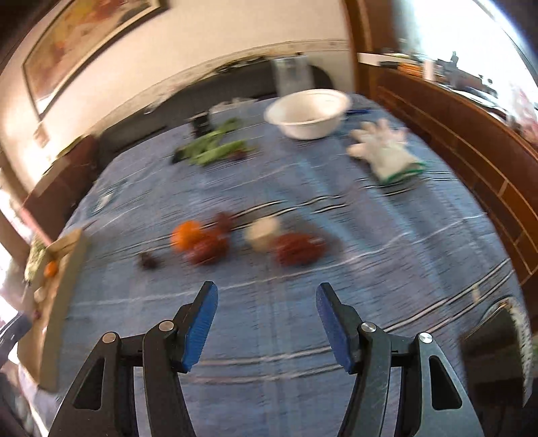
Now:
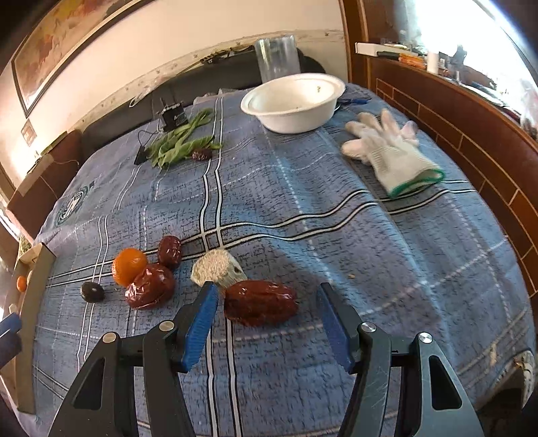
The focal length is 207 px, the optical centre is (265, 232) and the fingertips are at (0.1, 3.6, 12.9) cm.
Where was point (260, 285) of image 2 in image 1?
[298, 236]
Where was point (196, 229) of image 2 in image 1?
[244, 207]
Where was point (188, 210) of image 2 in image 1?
[234, 195]
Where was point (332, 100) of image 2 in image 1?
[340, 113]
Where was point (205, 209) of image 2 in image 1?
[249, 194]
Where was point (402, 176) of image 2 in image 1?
[393, 169]
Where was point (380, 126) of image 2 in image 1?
[377, 132]
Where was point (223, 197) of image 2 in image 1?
[261, 185]
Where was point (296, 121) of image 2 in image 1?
[311, 130]
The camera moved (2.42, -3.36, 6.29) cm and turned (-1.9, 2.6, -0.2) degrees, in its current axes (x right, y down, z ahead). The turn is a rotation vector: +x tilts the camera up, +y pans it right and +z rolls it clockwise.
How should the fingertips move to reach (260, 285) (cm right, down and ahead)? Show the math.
Match in image 1: (298, 236)
Lens distortion: small
Without the rotation = (298, 236) rotated by (1.9, -2.6, 0.2) degrees = (288, 229)
Shift in y = 229 − 285 = -56 px
Pixels from centre = 229 − 232 = -3 px
Depth = (focal length × move down − pixels from centre × move ahead) ÷ shift = (207 × (-3.36) − (-3) × 6.29) ÷ (-56) = (-695.52 − (-18.87)) ÷ (-56) = -676.65 ÷ (-56) = 12.1 cm
Right of the camera = (x − centre x) × depth ÷ focal length = (260 − 265) × 12.1 ÷ 207 = -0.3 cm
Down from the camera = (y − centre y) × depth ÷ focal length = (285 − 232) × 12.1 ÷ 207 = 3.1 cm
Offset = (right, down, depth) − fingertips = (-0.3, 3.1, 12.1) − (0.1, 3.6, 12.9) = (-0.4, -0.5, -0.8) cm
Between the fingers? yes
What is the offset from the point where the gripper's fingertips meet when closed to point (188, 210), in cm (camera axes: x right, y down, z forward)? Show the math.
Match in image 1: (234, 195)
Lens distortion: too large to triangulate
Estimated depth ≈ 18.7 cm
Right of the camera ≈ -7.4 cm
Down from the camera ≈ -2.0 cm
Offset = (right, down, depth) − fingertips = (-7.4, -2.0, 18.7) − (0.1, 3.6, 12.9) = (-7.5, -5.6, 5.8) cm
Between the fingers? no
